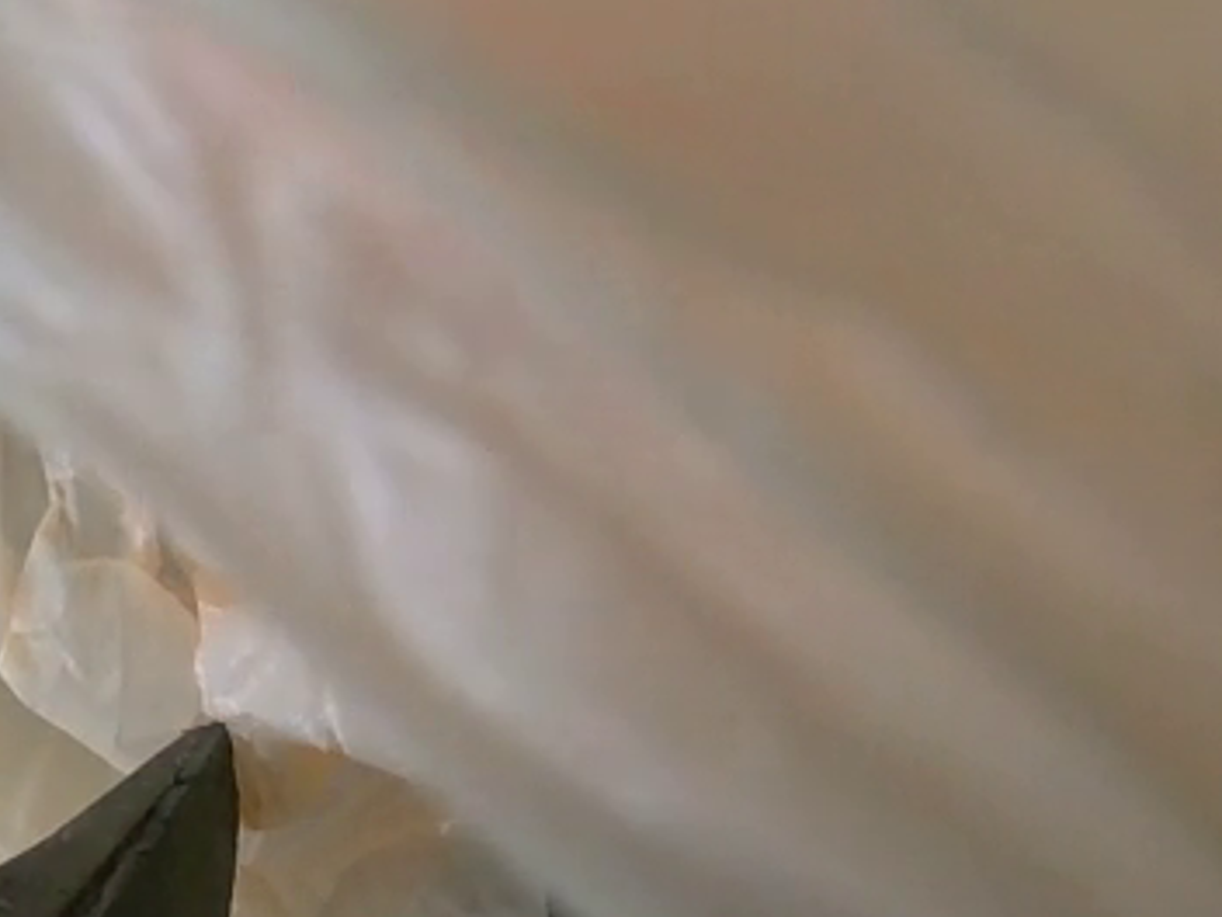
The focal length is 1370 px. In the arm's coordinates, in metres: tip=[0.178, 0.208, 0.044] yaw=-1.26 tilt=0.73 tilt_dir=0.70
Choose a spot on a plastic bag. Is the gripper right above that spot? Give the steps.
Plastic bag: at (803, 296)
Going straight down, the gripper lands at: (503, 664)
Error right in the image ≈ 0.037 m
Error up in the image ≈ 0.050 m
Image right, in the arm's axes = (cos(yaw), sin(yaw)) = (cos(-1.26), sin(-1.26)) = (0.306, -0.952)
Image up, in the arm's axes = (-sin(yaw), cos(yaw)) = (0.952, 0.306)
Move = error right · image right + error up · image up = 0.037 · (0.306, -0.952) + 0.050 · (0.952, 0.306) = (0.059, -0.020) m
Target = tip + move = (0.178, 0.208) + (0.059, -0.020) = (0.237, 0.188) m
Length of the move = √(0.059² + (-0.020)²) = 0.062 m
Lined up (within 0.02 m)? 0.062 ≥ 0.02, so no
